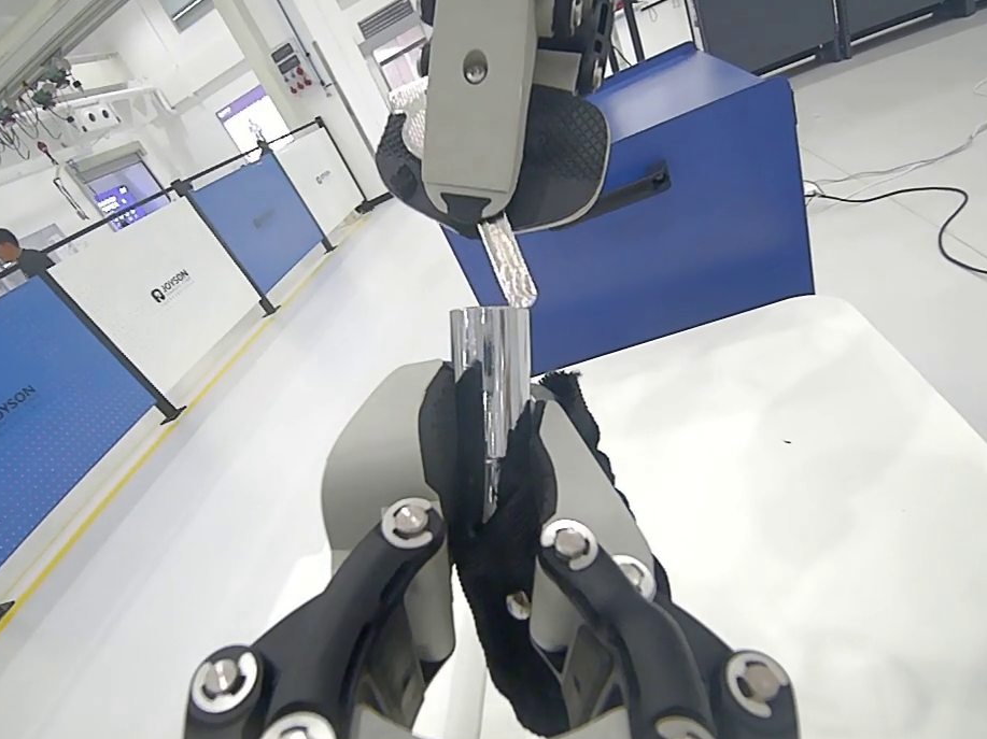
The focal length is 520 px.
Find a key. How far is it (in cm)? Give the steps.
Location: (510, 266)
Edges: (491, 223), (527, 308)
Size in the image = √((527 - 491)² + (308 - 223)²) = 92 px
Actual size ≈ 2.3 cm
Distance from the camera = focal length · actual size / size in the image = 520 · 2.3 / 92 = 13.0 cm
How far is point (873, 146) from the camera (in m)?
2.153
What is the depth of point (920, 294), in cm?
135.5
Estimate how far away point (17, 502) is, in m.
2.409
